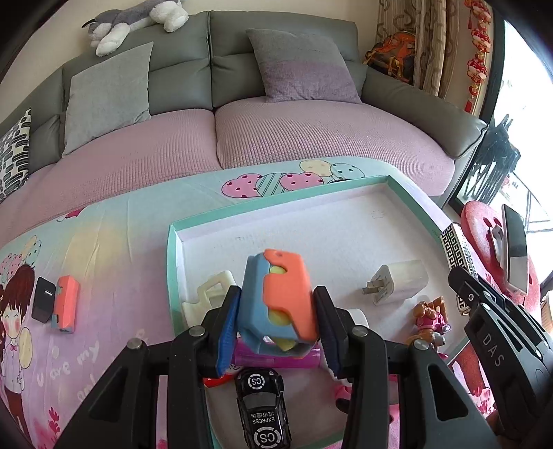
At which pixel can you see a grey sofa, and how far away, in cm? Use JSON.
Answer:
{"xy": [207, 69], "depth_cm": 64.2}

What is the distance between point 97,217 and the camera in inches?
9.78

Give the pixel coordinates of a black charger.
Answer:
(43, 299)

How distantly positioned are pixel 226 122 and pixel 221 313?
1.975 feet

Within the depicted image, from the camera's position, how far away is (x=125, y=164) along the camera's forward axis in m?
0.358

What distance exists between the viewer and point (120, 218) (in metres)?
0.247

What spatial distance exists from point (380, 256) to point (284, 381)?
15.9cm

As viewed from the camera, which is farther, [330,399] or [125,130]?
[125,130]

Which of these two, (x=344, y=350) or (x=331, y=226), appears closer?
(x=344, y=350)

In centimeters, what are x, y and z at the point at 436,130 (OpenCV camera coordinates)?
(60.2, -40.2, 54.7)

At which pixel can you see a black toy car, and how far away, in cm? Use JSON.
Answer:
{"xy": [264, 404], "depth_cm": 10.6}

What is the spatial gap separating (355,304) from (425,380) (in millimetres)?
135

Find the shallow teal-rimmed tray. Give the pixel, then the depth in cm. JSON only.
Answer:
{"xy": [277, 202], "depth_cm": 23.3}

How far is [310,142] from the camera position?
1.372ft

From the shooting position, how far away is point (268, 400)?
0.358 feet

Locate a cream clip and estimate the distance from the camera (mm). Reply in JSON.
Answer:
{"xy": [209, 294], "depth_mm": 160}

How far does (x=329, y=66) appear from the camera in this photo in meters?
0.603

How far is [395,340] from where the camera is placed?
6.02 inches

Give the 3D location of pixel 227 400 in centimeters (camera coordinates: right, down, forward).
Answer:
(-3.7, 12.6, 12.7)

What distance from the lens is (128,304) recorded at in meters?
0.173

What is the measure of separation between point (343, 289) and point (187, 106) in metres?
0.849

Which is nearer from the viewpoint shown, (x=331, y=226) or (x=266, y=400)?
(x=266, y=400)

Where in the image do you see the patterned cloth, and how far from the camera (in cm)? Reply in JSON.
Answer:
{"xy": [114, 249], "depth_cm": 21.3}
